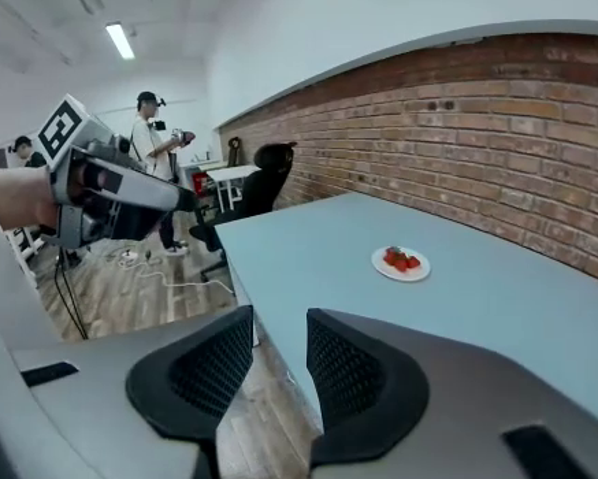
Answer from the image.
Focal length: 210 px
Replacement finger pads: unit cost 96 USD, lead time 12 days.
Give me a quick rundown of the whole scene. A gripper with black textured fingers points at a pale blue table holding a white plate of red, strawberry-like pieces, with a brick wall behind it. On the left, a hand holds another gripper device with a black-and-white marker on it. Further back, a person in a cap stands on a wood-look floor near a black office chair.
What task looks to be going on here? Probably picking up the red food with handheld grippers
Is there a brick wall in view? Yes, there is.
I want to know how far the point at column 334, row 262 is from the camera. 556 millimeters.
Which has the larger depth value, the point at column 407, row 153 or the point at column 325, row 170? The point at column 325, row 170.
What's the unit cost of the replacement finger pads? The replacement finger pads cost 96 USD per unit.
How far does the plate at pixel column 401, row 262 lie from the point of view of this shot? 497 millimeters.
